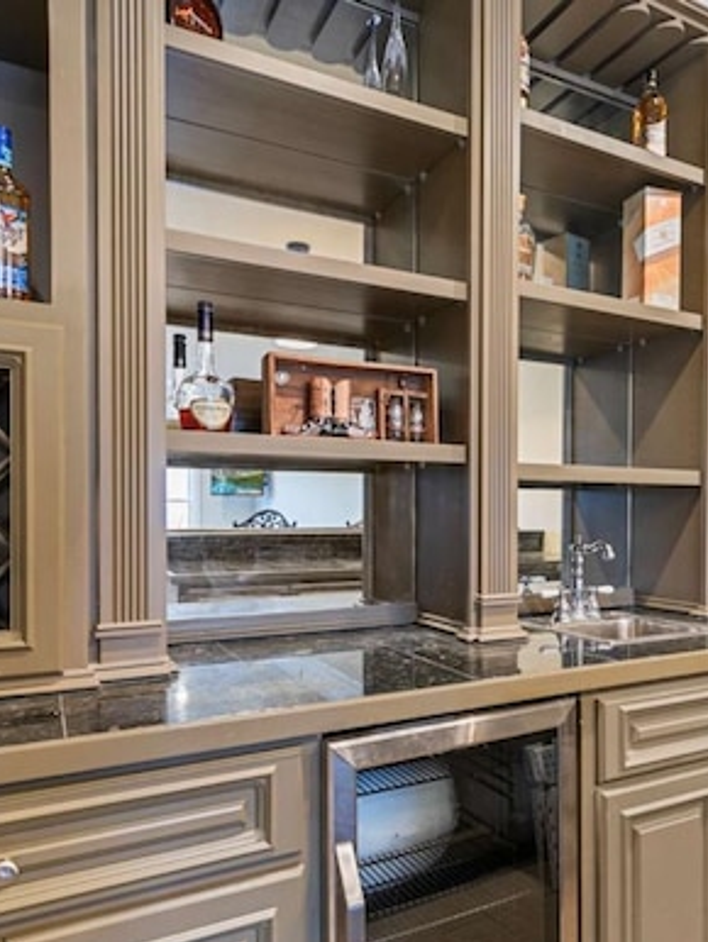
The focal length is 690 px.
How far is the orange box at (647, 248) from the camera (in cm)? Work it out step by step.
Endpoints: (653, 186), (651, 306)
True size ≈ 32.9 cm
Size in pixels = sqrt((653 - 651)^2 + (306 - 186)^2) = 120 px
Depth = focal length * true size / size in pixels = 690 * 32.9 / 120 = 189.2 cm
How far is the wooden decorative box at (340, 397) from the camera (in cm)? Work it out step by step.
Endpoints: (262, 392), (438, 401)
True size ≈ 39.8 cm
Size in pixels = sqrt((438 - 262)^2 + (401 - 392)^2) = 176 px
Depth = focal length * true size / size in pixels = 690 * 39.8 / 176 = 156.0 cm
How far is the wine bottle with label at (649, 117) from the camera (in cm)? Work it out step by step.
Endpoints: (652, 69), (650, 152)
True size ≈ 22.7 cm
Size in pixels = sqrt((652 - 650)^2 + (152 - 69)^2) = 83 px
Depth = focal length * true size / size in pixels = 690 * 22.7 / 83 = 188.7 cm
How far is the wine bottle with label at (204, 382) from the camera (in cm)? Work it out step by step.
Endpoints: (205, 300), (204, 430)
True size ≈ 27.3 cm
Size in pixels = sqrt((205 - 204)^2 + (430 - 300)^2) = 130 px
Depth = focal length * true size / size in pixels = 690 * 27.3 / 130 = 144.9 cm
